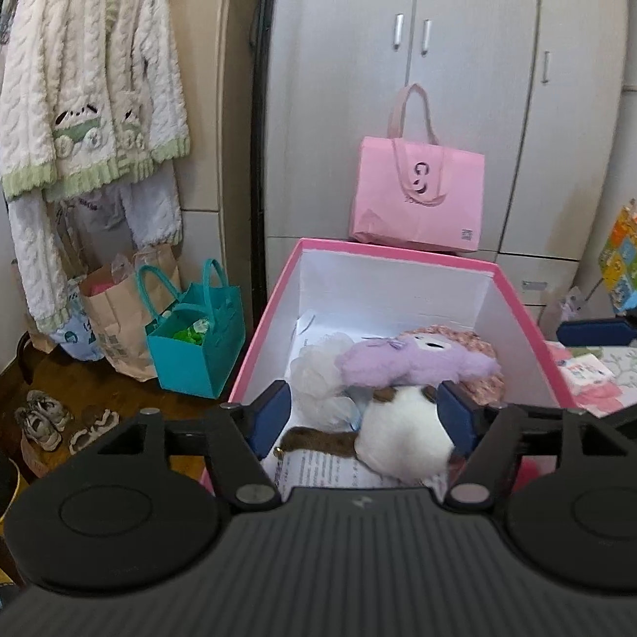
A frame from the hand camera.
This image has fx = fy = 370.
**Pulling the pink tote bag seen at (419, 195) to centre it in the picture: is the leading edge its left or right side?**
left

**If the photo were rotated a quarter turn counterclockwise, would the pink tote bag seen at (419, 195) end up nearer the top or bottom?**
top

